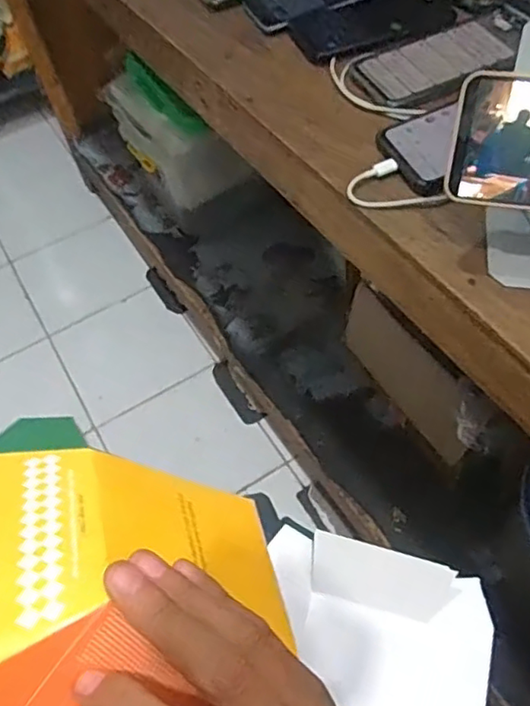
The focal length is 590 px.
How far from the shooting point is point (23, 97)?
6.447 ft

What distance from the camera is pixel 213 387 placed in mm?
1326

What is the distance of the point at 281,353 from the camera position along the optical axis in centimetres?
119.0

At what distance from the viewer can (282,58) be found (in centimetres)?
60.4

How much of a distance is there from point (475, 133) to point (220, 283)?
0.941m

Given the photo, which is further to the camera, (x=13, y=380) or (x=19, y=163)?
(x=19, y=163)

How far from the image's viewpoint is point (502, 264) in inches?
17.04

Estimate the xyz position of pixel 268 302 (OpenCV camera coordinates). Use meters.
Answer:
(0.007, -0.103, 1.234)

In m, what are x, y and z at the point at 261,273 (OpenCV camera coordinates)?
(-0.007, -0.167, 1.256)

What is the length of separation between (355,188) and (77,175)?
1500 mm

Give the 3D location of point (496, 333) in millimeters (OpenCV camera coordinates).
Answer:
(158, -13, 400)

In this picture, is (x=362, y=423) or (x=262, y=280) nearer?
(x=362, y=423)

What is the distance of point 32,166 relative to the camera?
184.7cm

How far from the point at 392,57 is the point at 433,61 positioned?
4.0 centimetres

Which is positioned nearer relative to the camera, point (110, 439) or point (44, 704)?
point (44, 704)

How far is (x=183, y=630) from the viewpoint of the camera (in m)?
0.183

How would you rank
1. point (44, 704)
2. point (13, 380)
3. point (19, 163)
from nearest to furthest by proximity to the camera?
point (44, 704) < point (13, 380) < point (19, 163)

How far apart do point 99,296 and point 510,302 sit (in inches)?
49.77

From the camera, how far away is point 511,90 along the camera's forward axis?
1.218 feet

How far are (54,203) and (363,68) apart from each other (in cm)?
137.5

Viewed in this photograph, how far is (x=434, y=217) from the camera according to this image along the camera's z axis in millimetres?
463

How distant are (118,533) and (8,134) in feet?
6.660

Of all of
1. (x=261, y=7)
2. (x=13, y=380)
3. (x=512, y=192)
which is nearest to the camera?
(x=512, y=192)
